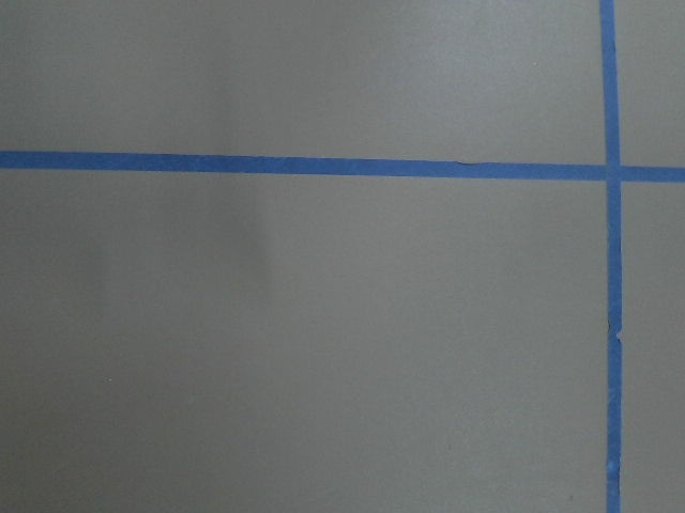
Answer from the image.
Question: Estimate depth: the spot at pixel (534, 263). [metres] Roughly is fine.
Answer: 0.31 m from the camera.

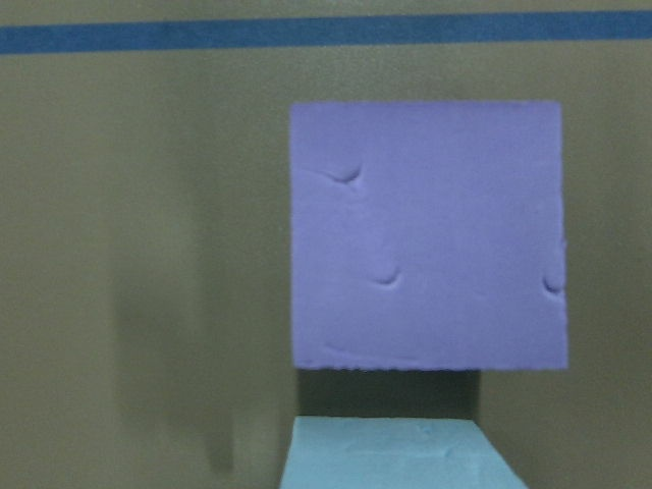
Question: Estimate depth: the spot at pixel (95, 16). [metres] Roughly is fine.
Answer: 0.17 m from the camera.

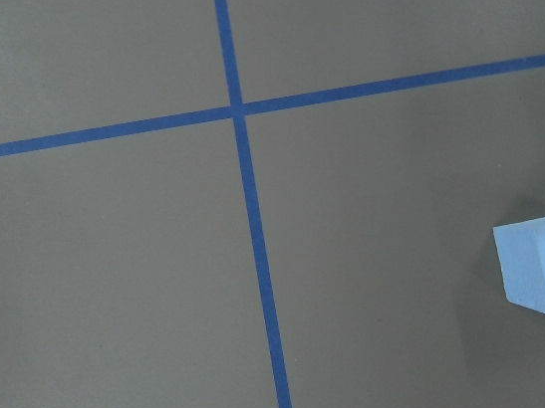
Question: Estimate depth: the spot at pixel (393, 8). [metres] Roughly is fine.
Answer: 0.38 m from the camera.

